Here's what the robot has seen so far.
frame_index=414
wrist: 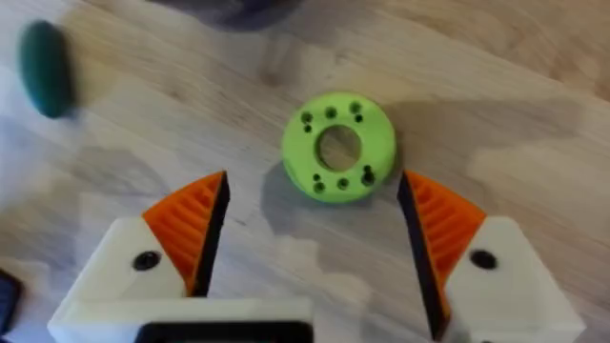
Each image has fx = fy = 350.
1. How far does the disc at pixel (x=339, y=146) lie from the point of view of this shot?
28.6 centimetres
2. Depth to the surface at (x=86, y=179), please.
33.3 centimetres
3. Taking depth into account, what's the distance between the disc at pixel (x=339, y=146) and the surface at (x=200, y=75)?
13.7 centimetres
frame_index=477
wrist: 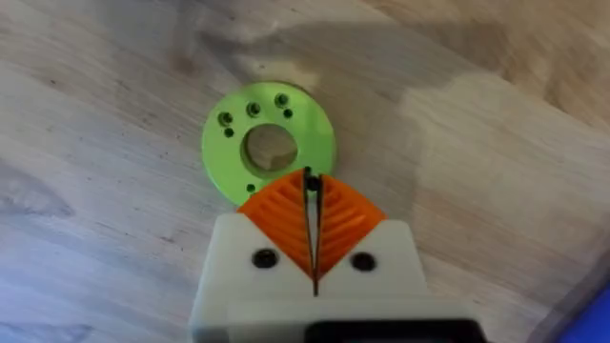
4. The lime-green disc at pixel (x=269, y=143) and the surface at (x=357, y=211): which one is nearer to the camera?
the surface at (x=357, y=211)
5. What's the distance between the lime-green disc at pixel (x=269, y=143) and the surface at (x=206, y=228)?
8.2 centimetres
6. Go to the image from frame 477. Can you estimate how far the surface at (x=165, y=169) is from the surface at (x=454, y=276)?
24.0 centimetres
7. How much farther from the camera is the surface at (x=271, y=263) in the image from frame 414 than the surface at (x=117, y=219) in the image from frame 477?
5.1 centimetres
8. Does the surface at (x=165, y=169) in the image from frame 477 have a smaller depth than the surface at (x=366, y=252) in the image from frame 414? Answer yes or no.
yes
